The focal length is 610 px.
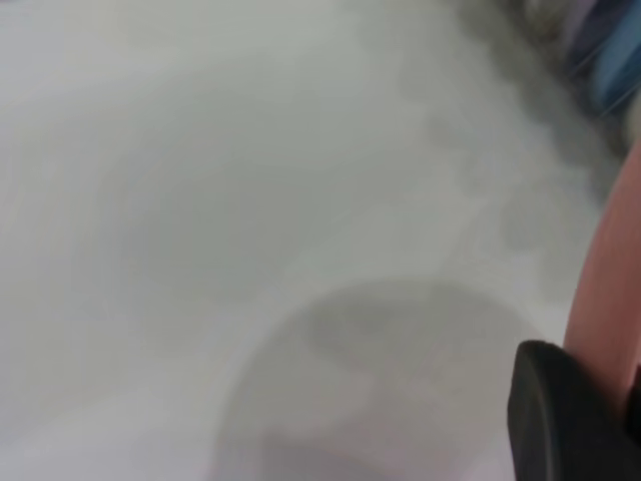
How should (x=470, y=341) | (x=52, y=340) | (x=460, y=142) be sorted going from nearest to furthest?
1. (x=52, y=340)
2. (x=470, y=341)
3. (x=460, y=142)

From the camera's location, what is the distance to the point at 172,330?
0.863ft

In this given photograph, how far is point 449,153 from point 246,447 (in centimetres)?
21.6

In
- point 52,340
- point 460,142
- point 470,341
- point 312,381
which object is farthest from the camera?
point 460,142

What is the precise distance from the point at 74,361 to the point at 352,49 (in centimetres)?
24.8

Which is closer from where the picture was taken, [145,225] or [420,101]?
[145,225]

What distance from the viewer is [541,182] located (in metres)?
0.399

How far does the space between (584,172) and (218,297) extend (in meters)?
0.275

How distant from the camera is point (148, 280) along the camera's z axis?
26.9 cm

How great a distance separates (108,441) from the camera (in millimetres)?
235

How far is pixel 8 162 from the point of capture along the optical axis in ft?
0.879

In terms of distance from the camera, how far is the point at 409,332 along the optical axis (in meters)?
0.309

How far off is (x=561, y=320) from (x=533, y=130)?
0.137 metres

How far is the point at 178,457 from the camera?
0.241 metres

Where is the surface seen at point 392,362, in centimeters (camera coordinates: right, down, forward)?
(3.1, 5.5, 29.7)

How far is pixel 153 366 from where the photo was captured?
25.4 centimetres

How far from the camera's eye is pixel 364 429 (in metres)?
0.276

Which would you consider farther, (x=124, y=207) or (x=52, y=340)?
(x=124, y=207)

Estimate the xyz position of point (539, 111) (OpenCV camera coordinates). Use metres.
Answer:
(0.148, -0.095, 0.430)

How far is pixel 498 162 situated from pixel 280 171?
0.150 m

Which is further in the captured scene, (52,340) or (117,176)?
(117,176)

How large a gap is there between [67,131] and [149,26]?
0.083m

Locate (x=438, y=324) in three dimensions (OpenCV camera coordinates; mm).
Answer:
(57, 40, 318)
